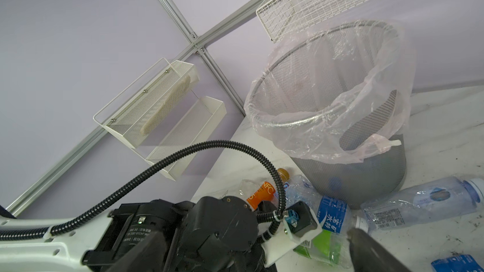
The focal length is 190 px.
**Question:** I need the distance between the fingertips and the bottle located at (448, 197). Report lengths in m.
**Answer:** Roughly 0.38 m

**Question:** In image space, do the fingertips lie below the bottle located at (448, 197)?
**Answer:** Yes

